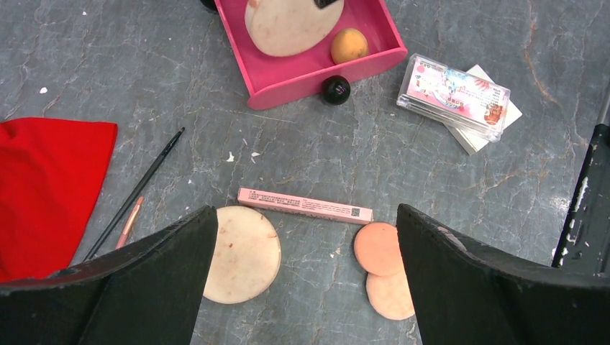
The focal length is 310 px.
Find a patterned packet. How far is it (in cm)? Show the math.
Pixel: (455, 86)
Endpoints: (404, 76), (505, 118)
Size in the image = sqrt((505 - 404)**2 + (118 - 76)**2) = 109 px
Actual size ~ 11.7 cm
Depth = focal length * actual size / size in the image = 310 * 11.7 / 109 = 33.3 cm
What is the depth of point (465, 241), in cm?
9.7
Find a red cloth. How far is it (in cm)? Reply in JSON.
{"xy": [44, 187], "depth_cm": 28.5}
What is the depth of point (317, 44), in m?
0.354
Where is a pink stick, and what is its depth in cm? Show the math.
Pixel: (305, 205)
Endpoints: (237, 195), (372, 217)
Size in the image = sqrt((372 - 237)**2 + (217 - 195)**2) = 137 px
Actual size ~ 12.9 cm
Depth = focal length * actual size / size in the image = 310 * 12.9 / 137 = 29.2 cm
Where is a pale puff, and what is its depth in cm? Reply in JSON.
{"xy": [243, 254], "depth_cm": 28.5}
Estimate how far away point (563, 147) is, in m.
0.364
